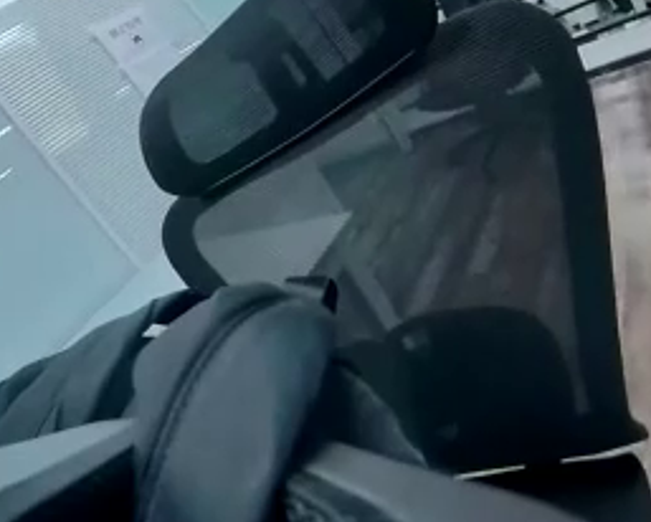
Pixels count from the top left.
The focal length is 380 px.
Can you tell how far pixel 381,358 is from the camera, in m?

0.477

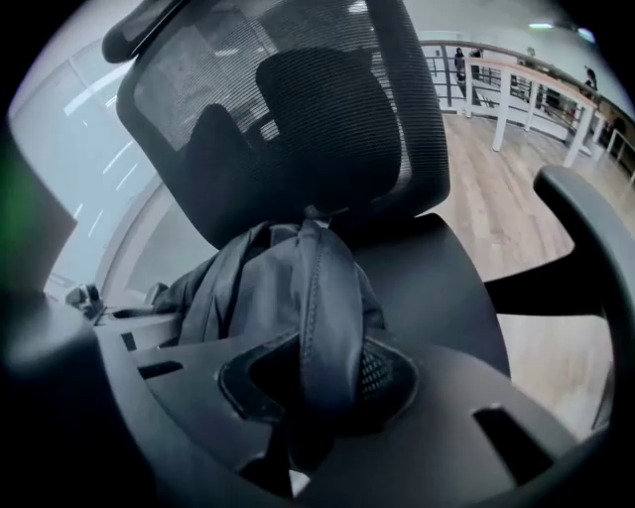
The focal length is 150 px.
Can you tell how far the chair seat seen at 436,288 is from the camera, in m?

0.186

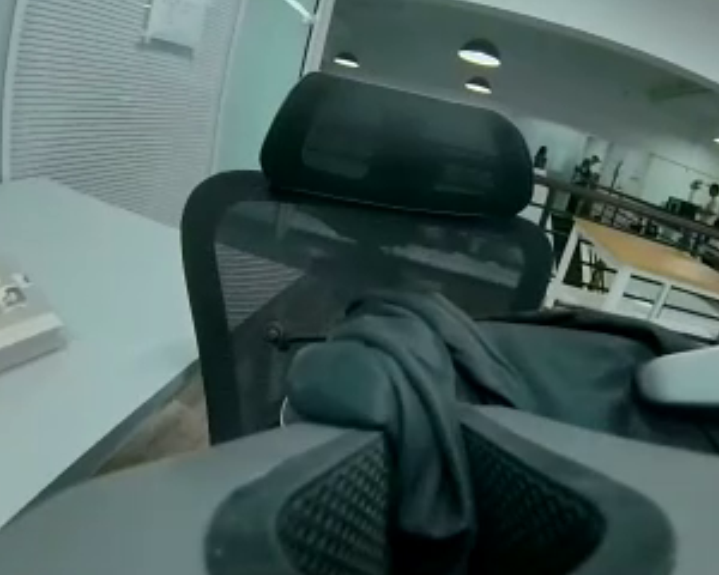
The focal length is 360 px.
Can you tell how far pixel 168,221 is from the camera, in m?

1.672

